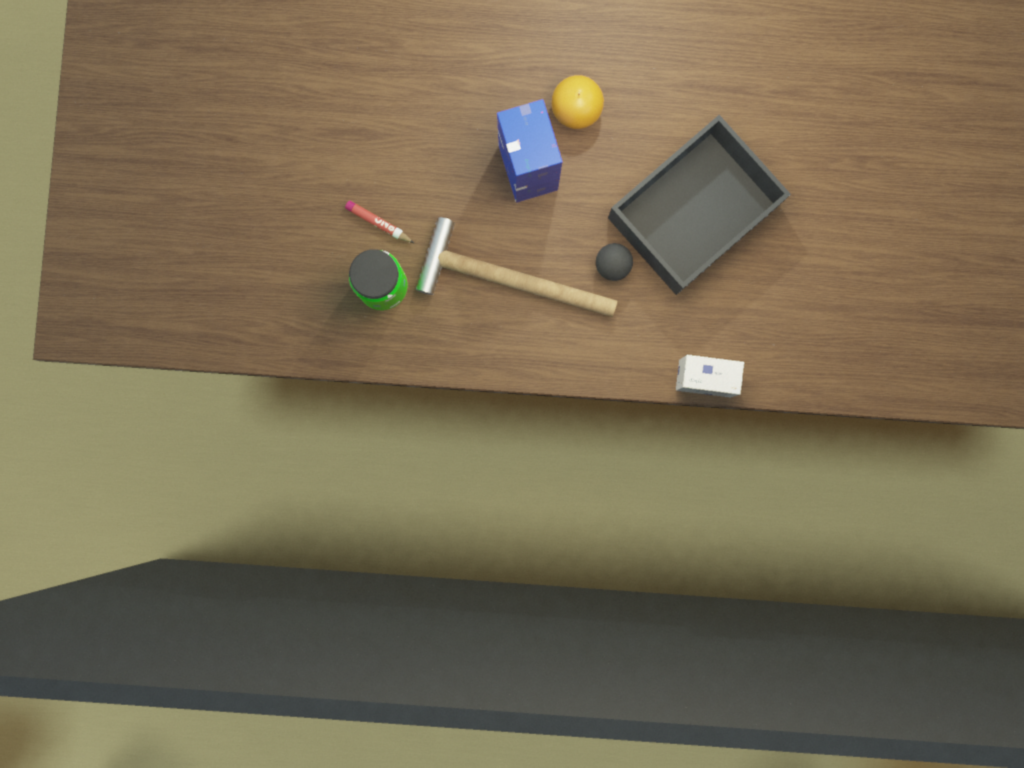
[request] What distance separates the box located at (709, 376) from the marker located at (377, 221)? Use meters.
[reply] 0.53
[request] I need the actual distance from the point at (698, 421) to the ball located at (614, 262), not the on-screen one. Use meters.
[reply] 0.88
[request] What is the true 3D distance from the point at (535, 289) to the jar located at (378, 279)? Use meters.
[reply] 0.23
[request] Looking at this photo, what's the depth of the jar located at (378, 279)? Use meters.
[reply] 1.62
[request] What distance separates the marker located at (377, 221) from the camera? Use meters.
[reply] 1.73
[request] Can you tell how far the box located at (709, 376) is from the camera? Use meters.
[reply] 1.65
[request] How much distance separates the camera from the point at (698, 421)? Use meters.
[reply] 2.49
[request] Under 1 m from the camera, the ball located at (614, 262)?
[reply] No.
